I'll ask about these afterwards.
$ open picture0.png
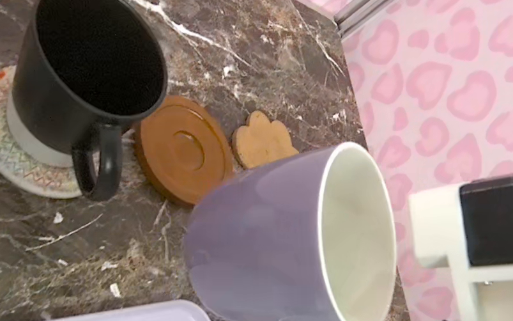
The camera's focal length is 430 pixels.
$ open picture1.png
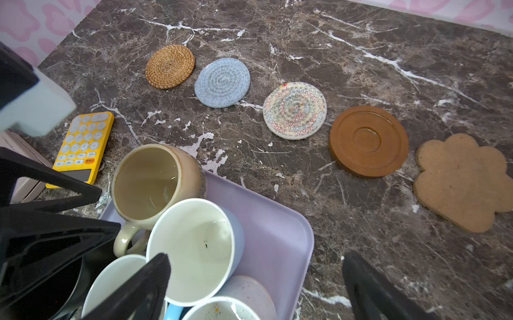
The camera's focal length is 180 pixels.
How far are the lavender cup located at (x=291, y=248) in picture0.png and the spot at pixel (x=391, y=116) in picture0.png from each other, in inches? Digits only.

25.8

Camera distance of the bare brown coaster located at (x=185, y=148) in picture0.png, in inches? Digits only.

17.3

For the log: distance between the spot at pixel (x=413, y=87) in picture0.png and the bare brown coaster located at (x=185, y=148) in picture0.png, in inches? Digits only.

19.1

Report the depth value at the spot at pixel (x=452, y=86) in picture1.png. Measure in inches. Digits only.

11.5

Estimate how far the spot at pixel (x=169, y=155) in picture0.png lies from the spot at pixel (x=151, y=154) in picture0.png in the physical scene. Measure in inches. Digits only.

0.8

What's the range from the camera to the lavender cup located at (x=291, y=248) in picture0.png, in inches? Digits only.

7.3

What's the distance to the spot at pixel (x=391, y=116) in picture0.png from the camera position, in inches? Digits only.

31.1

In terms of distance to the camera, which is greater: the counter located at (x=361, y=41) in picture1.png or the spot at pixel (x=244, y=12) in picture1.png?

spot at pixel (x=244, y=12) in picture1.png

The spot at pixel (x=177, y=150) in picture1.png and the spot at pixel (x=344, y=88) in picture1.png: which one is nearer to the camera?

spot at pixel (x=177, y=150) in picture1.png

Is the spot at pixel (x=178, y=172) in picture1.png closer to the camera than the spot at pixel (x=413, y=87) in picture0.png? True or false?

True.

